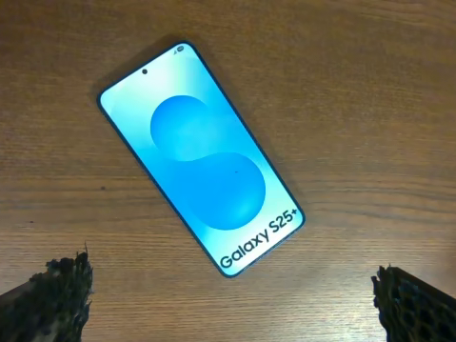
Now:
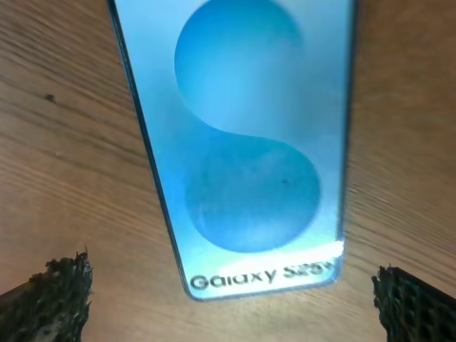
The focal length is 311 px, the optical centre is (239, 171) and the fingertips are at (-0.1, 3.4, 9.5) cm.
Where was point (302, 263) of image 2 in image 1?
[277, 217]
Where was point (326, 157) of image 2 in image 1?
[249, 149]
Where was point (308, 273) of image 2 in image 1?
[286, 222]
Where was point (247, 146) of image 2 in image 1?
[206, 162]
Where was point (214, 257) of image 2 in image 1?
[225, 238]
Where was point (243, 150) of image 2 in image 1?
[206, 165]
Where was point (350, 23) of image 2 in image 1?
[218, 87]
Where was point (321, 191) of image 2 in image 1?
[259, 168]
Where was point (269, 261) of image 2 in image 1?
[258, 225]
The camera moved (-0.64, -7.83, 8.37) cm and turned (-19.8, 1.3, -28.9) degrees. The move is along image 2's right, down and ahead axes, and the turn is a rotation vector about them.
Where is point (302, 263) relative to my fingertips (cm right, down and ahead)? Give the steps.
Match in image 1: (277, 217)
Lens distortion: small
Corrected for the turn = (277, 217) rotated by (19.8, -1.3, 28.9) degrees = (270, 124)
Disparity in y = 124 - 263 = -139 px
Pixels from centre = 124 - 171 = -47 px
Depth = (focal length * move down - pixels from centre * move ahead) / disparity = (311 * (-7.83) - (-47) * 8.37) / (-139) = (-2435.13 - (-393.39)) / (-139) = -2041.74 / (-139) = 14.7 cm
Right of the camera = (x - centre x) * depth / focal length = (302 - 239) * 14.7 / 311 = 3.0 cm
Down from the camera = (y - centre y) * depth / focal length = (263 - 171) * 14.7 / 311 = 4.3 cm
Offset = (right, down, depth) - fingertips = (3.0, 4.3, 14.7) - (-0.1, 3.4, 9.5) = (3.1, 0.9, 5.2) cm
Would the fingertips close on that exact spot? no
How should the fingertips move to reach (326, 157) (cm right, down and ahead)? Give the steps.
Match in image 1: (249, 149)
Lens distortion: small
Corrected for the turn = (249, 149) rotated by (19.8, -1.3, 28.9) degrees = (281, 45)
Disparity in y = 45 - 157 = -112 px
Pixels from centre = 45 - 171 = -126 px
Depth = (focal length * move down - pixels from centre * move ahead) / disparity = (311 * (-7.83) - (-126) * 8.37) / (-112) = (-2435.13 - (-1054.62)) / (-112) = -1380.51 / (-112) = 12.3 cm
Right of the camera = (x - centre x) * depth / focal length = (326 - 239) * 12.3 / 311 = 3.4 cm
Down from the camera = (y - centre y) * depth / focal length = (157 - 171) * 12.3 / 311 = -0.6 cm
Offset = (right, down, depth) - fingertips = (3.4, -0.6, 12.3) - (-0.1, 3.4, 9.5) = (3.5, -4.0, 2.8) cm
Would the fingertips close on that exact spot? no
